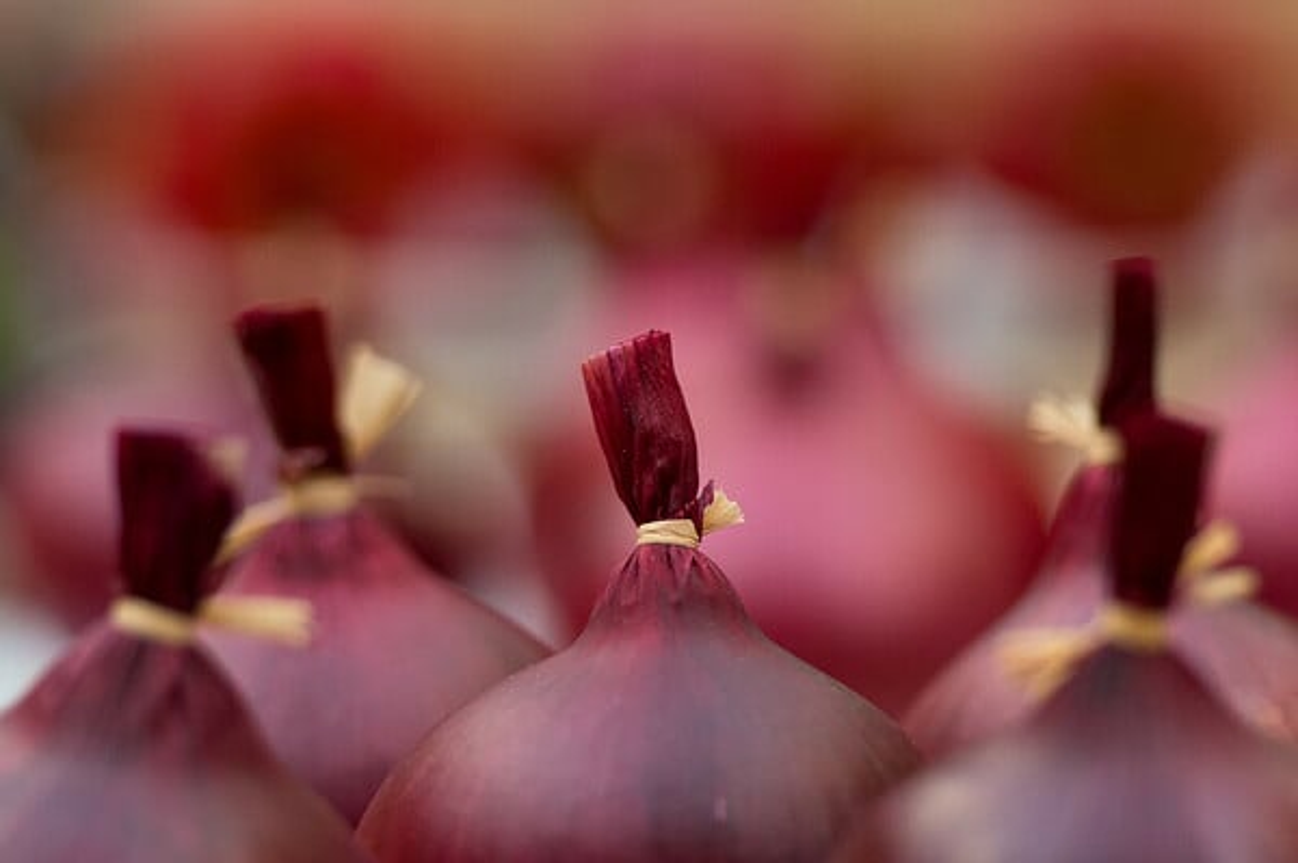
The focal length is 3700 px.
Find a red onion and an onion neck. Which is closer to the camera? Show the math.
Red onion: at (351, 585), depth ≈ 49.5 cm
Onion neck: at (667, 595), depth ≈ 43.9 cm
Comparison: 43.9 < 49.5
Closer: onion neck
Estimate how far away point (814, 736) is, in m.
0.425
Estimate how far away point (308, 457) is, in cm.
50.3
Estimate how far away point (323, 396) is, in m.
0.502
